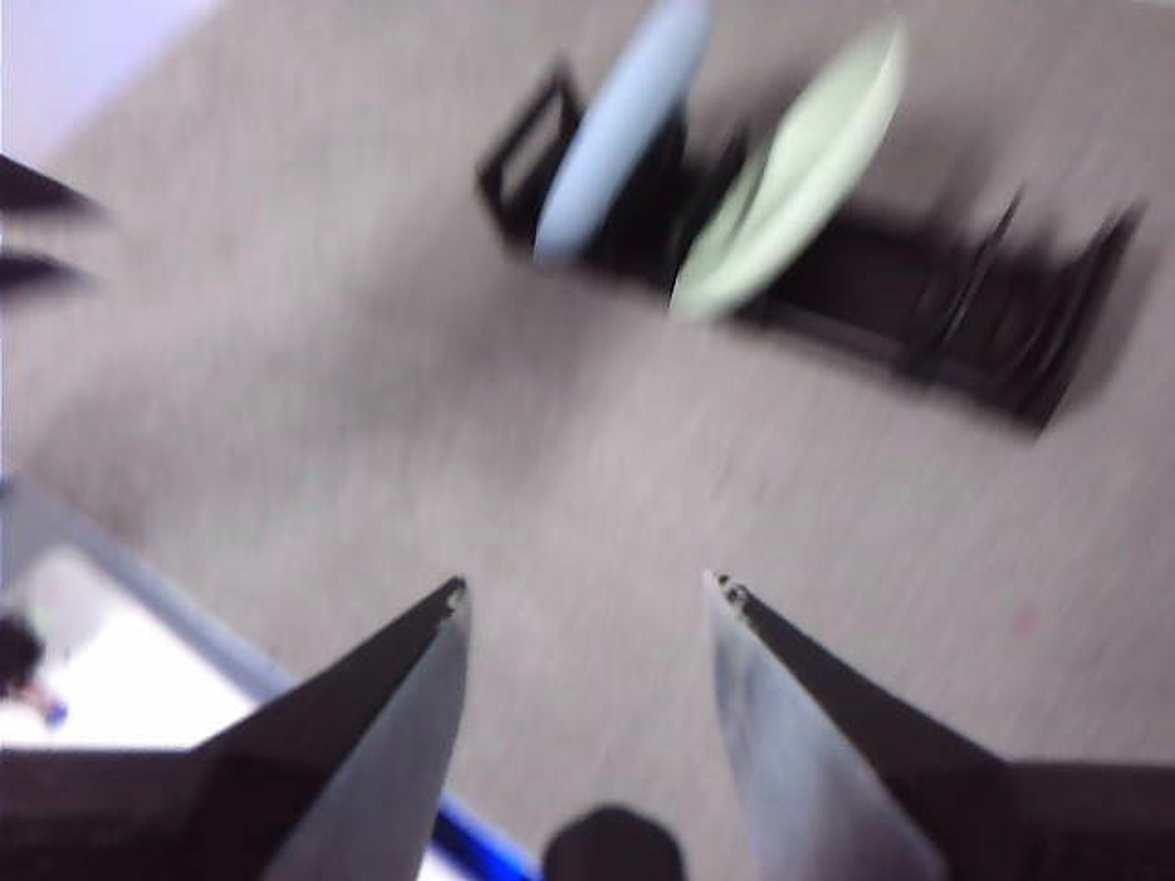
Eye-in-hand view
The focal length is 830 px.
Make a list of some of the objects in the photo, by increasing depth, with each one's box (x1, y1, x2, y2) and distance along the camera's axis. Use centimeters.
light blue plate: [534, 0, 712, 262], 46.4 cm
light green plate: [670, 20, 907, 319], 51.7 cm

